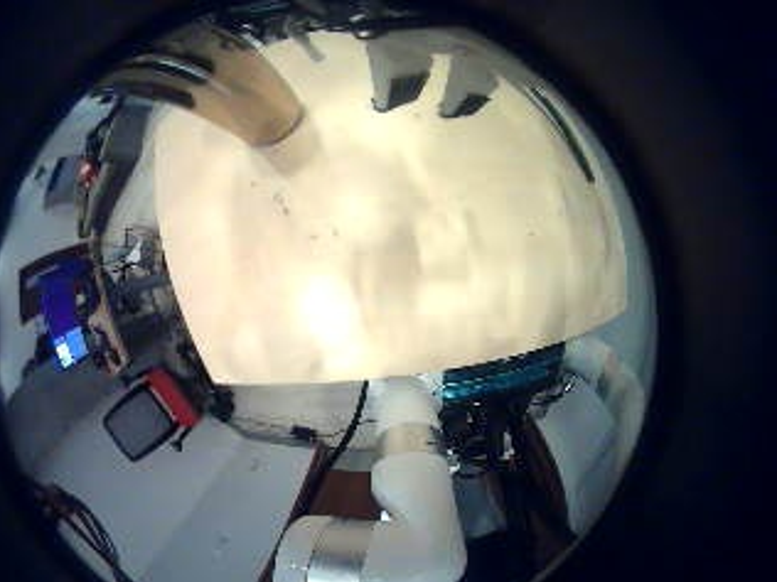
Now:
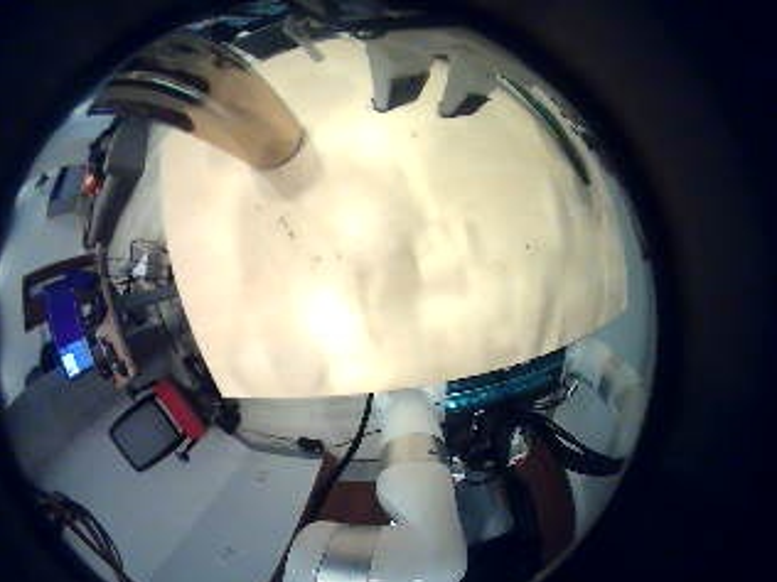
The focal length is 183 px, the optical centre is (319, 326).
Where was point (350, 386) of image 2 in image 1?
[345, 373]
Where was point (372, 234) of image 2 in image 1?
[371, 213]
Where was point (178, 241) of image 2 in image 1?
[171, 222]
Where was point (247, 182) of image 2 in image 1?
[243, 161]
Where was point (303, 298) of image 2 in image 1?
[298, 278]
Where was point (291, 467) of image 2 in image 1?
[284, 456]
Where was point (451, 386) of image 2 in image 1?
[448, 376]
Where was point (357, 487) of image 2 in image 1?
[352, 477]
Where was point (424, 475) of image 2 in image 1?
[421, 466]
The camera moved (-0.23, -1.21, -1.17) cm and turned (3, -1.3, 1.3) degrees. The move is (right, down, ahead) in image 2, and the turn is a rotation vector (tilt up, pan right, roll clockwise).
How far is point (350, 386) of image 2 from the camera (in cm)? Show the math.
Same point in image 1: (345, 373)
Lens distortion: small
Without the rotation = (345, 373) rotated by (-3, 1.3, -1.3) degrees = (351, 383)
Shift in y = 383 - 386 = -3 px, too small to triangulate
Depth ≈ 30.5 cm
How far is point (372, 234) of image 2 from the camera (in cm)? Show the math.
Same point in image 1: (371, 213)
Lens distortion: too large to triangulate
Depth ≈ 22.3 cm
